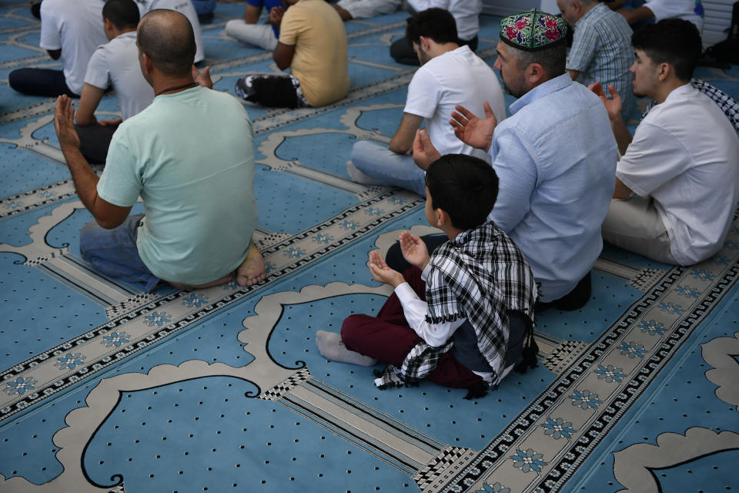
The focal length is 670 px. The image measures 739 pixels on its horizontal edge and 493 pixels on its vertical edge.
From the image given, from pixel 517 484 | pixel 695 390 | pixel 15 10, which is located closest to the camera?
pixel 517 484

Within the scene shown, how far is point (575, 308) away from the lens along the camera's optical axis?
7.99 ft

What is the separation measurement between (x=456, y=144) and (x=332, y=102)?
185cm

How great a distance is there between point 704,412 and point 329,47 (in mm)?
3252

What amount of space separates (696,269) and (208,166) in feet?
6.39

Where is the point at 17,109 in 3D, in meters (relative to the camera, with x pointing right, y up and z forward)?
(-2.37, 0.92, 4.50)

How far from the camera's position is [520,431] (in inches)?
74.5

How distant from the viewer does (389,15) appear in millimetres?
7344

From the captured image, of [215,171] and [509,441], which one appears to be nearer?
[509,441]

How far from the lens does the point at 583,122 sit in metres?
2.10

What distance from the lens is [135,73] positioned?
3.33 m

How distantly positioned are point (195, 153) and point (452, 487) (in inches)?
51.6

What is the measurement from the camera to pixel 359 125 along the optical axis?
4203mm

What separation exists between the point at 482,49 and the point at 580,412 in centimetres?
475

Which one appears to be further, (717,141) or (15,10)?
(15,10)

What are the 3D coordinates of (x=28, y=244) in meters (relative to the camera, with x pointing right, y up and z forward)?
(-1.46, 0.01, 2.86)

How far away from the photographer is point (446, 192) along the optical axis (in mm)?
1868

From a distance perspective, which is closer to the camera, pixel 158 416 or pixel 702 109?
pixel 158 416

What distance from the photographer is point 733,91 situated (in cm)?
484

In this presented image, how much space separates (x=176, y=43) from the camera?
7.05ft

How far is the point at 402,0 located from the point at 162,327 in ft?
19.9

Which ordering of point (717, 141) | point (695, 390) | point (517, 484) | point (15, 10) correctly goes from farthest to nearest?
point (15, 10)
point (717, 141)
point (695, 390)
point (517, 484)

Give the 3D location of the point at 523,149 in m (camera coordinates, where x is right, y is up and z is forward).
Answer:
(0.48, 0.30, 2.10)
